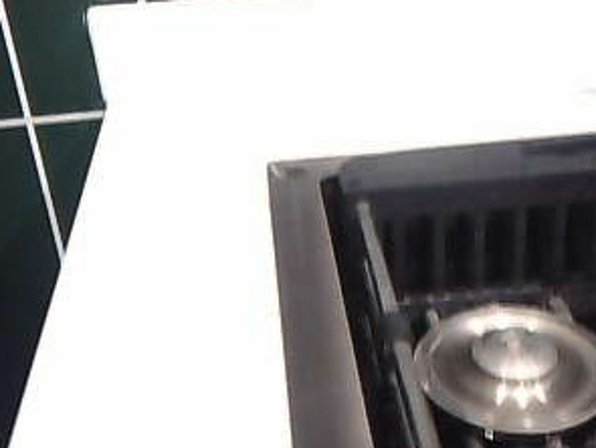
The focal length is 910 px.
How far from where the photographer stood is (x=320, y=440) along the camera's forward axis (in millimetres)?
278

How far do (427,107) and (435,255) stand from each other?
0.388 feet

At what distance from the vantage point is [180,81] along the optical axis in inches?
21.78

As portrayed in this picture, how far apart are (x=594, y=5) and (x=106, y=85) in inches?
11.66

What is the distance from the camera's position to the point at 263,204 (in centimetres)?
42.7

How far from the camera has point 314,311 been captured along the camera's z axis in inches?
13.33

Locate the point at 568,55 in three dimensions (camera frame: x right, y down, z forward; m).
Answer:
(0.166, -0.104, 0.553)

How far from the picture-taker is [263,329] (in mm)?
337

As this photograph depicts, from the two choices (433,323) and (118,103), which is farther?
(118,103)

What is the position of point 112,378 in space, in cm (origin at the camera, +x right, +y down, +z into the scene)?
(-6.3, 5.3, 31.8)

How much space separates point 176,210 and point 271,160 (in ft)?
0.220

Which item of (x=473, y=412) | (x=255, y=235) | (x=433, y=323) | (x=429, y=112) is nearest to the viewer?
(x=473, y=412)

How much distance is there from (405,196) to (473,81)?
164 millimetres

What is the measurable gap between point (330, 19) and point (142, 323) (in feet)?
0.856

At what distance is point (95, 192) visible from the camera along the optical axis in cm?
45.2

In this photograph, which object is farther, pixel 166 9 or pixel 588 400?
pixel 166 9

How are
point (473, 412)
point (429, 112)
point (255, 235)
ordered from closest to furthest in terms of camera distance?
point (473, 412) → point (255, 235) → point (429, 112)

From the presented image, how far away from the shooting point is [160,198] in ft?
1.453

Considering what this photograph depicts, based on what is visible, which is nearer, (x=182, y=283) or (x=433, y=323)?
(x=182, y=283)

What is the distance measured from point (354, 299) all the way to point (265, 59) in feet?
0.660

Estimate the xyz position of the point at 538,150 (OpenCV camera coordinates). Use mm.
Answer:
(117, -36, 439)

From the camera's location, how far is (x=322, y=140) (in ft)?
1.615

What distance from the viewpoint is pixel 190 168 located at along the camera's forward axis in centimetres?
47.1
